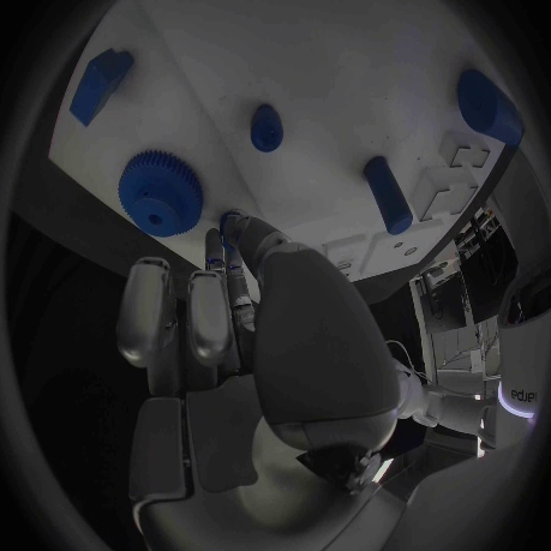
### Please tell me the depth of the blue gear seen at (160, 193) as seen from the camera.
approximately 7.7 centimeters

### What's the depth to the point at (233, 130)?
approximately 6.4 centimeters

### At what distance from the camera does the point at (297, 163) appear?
approximately 8.6 centimeters

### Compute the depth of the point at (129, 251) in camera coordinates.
approximately 14.7 centimeters

